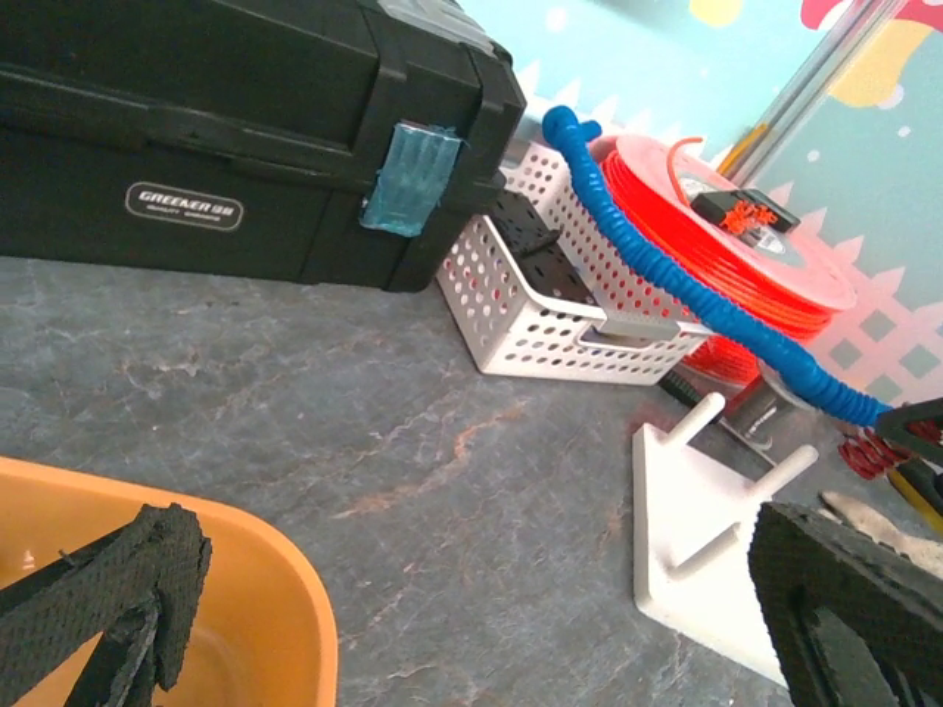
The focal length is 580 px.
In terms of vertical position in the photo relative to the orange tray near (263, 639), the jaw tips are further up.
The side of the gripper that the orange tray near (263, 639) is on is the left.
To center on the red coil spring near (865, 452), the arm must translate right.
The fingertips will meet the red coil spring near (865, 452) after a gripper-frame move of 10.0 inches to the right, 5.8 inches down and 9.7 inches forward.
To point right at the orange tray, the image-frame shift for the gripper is down.
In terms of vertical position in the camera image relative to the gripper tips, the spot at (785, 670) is further down.
